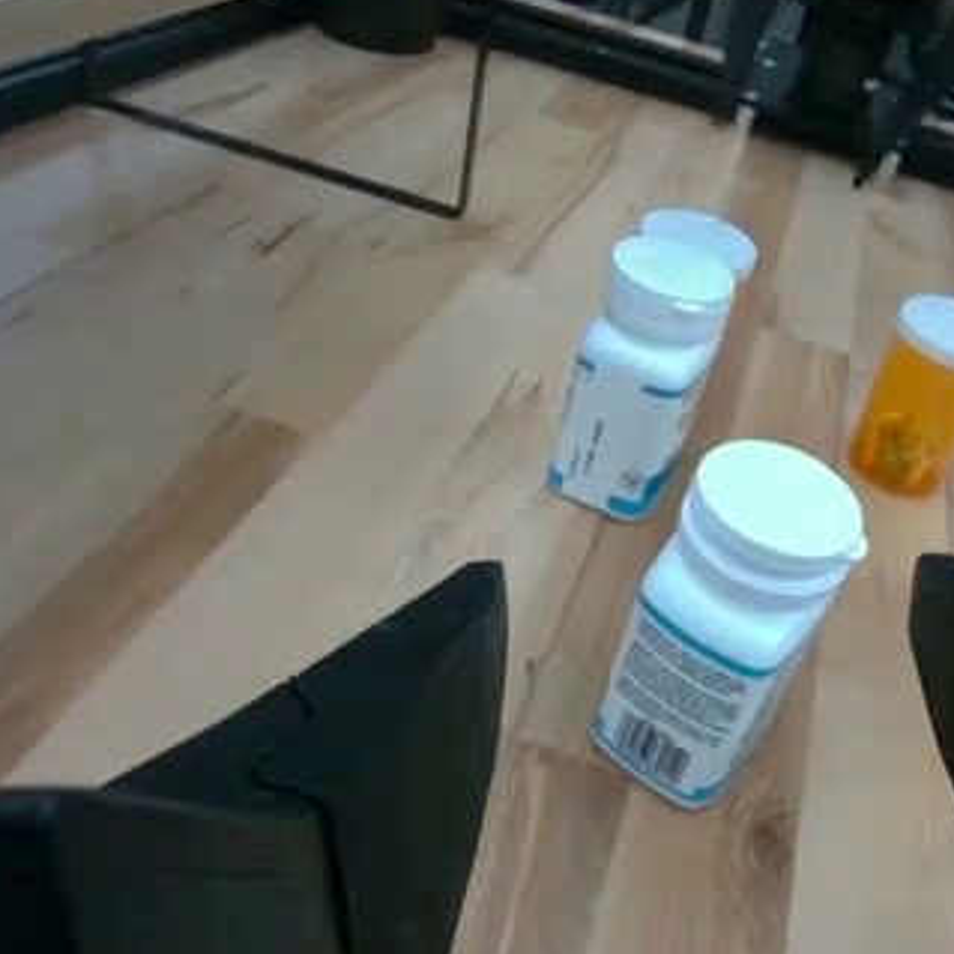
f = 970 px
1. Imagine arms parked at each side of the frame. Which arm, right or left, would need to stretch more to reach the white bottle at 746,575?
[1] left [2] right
[1] left
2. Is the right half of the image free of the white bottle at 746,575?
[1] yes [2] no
[2] no
